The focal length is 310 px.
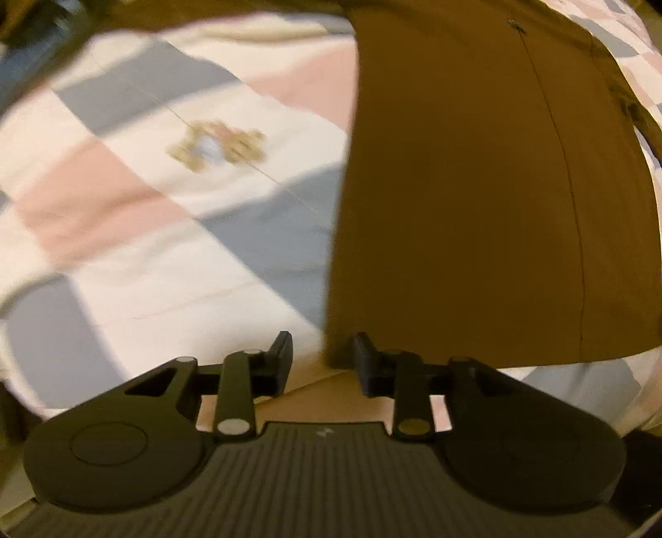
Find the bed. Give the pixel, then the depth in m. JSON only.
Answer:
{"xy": [174, 265], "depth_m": 0.194}

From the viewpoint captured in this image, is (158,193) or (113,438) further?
(158,193)

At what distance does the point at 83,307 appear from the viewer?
181 millimetres

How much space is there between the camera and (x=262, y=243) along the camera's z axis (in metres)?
0.202

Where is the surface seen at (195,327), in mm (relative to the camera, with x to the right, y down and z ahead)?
(-88, 43, 189)

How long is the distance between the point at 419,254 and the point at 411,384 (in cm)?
13.2

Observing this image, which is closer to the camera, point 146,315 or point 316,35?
point 146,315

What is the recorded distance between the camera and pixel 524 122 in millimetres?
226

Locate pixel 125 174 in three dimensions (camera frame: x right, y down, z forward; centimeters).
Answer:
(-15.7, -7.0, 19.5)

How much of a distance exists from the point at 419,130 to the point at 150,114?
0.220 m

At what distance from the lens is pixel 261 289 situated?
0.197 m

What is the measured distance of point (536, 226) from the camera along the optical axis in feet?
0.686

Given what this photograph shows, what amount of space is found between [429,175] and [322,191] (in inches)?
3.11

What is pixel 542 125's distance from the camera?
22.8 centimetres

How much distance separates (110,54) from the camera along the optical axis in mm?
209

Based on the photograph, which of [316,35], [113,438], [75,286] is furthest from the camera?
[316,35]

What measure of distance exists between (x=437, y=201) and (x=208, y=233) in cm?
16.2

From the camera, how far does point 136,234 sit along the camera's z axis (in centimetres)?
19.3
